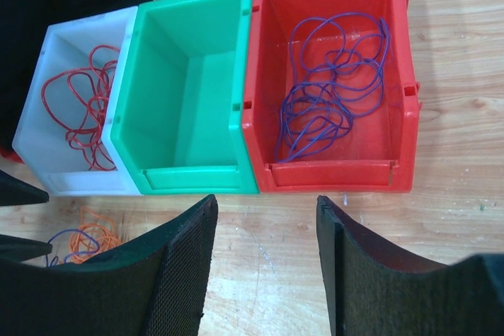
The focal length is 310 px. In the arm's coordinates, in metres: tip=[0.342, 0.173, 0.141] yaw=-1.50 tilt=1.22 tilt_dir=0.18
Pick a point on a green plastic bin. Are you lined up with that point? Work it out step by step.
Green plastic bin: at (177, 134)
Going straight down, the gripper lands at: (315, 233)
Error right in the image ≈ -0.147 m
Error up in the image ≈ 0.109 m
Image right, in the arm's axes = (cos(yaw), sin(yaw)) = (cos(-1.50), sin(-1.50)) = (0.071, -0.997)
Image up, in the arm's axes = (-sin(yaw), cos(yaw)) = (0.997, 0.071)
Move = error right × image right + error up × image up = -0.147 × (0.071, -0.997) + 0.109 × (0.997, 0.071) = (0.098, 0.154) m
Target = tip + move = (0.342, 0.173) + (0.098, 0.154) = (0.440, 0.327) m
Distance to move = √(0.098² + 0.154²) = 0.183 m
Lined up (within 0.02 m)? 0.183 ≥ 0.02, so no
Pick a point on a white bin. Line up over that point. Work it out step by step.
White bin: at (58, 164)
Going straight down, the gripper lands at: (315, 233)
Error right in the image ≈ -0.270 m
Error up in the image ≈ 0.075 m
Image right, in the arm's axes = (cos(yaw), sin(yaw)) = (cos(-1.50), sin(-1.50)) = (0.071, -0.997)
Image up, in the arm's axes = (-sin(yaw), cos(yaw)) = (0.997, 0.071)
Move = error right × image right + error up × image up = -0.270 × (0.071, -0.997) + 0.075 × (0.997, 0.071) = (0.056, 0.275) m
Target = tip + move = (0.342, 0.173) + (0.056, 0.275) = (0.398, 0.448) m
Distance to move = √(0.056² + 0.275²) = 0.281 m
Lined up before moving (within 0.02 m)? 0.281 ≥ 0.02, so no
